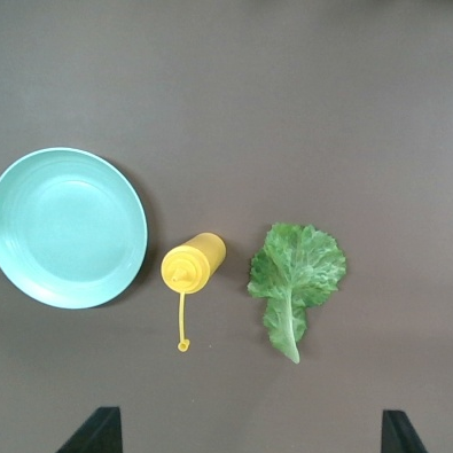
If this photo were rotated 180 degrees, which side of the green lettuce leaf would the yellow squeeze bottle at (192, 263) be on: left or right?
Right.
After the wrist spins the camera half a turn around its viewing axis, where would the yellow squeeze bottle at (192, 263) be relative to the green lettuce leaf: left or right?
Right.
